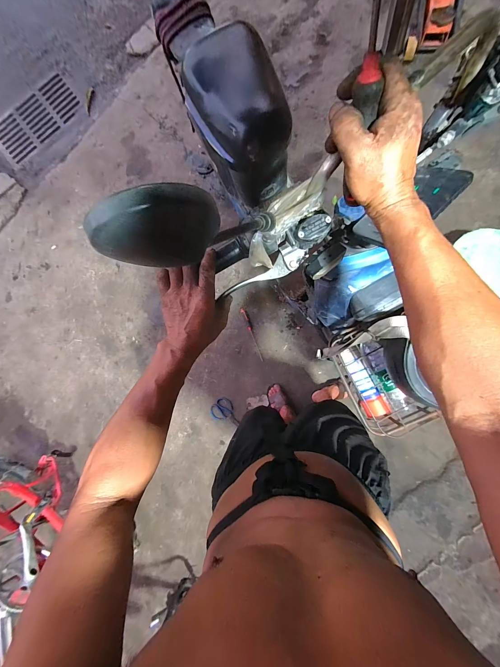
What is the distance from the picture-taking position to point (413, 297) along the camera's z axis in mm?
238

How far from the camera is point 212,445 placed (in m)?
1.347

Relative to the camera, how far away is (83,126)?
1.778m

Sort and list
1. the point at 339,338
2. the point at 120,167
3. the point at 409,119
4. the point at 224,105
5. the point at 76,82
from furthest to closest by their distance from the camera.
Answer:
1. the point at 76,82
2. the point at 120,167
3. the point at 224,105
4. the point at 339,338
5. the point at 409,119

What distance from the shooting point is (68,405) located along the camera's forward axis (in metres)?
1.588

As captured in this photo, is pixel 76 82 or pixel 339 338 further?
pixel 76 82

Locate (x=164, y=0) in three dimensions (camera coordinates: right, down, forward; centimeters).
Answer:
(-27.0, -105.9, 81.8)

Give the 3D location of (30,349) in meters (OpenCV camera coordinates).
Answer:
(-1.461, 0.111, 1.718)

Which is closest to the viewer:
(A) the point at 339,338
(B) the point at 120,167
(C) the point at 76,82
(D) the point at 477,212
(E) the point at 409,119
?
(E) the point at 409,119

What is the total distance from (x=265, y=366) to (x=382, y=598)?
3.740 feet

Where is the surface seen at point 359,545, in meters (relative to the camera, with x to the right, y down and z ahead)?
(0.114, 0.219, 0.260)

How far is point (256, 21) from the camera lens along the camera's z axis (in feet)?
4.977

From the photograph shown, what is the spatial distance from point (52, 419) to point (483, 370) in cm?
205.3

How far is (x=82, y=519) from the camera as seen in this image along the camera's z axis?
10.29 inches

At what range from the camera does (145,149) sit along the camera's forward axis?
1.604 metres

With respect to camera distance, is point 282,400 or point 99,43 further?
point 99,43

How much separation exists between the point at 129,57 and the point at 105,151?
2.373 feet

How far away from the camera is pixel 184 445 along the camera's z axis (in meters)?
1.405

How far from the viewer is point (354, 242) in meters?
0.491

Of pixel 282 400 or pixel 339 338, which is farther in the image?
pixel 282 400

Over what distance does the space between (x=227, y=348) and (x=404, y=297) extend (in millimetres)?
1216

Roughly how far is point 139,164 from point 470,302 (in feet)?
6.385

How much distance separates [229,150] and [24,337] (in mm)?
1890
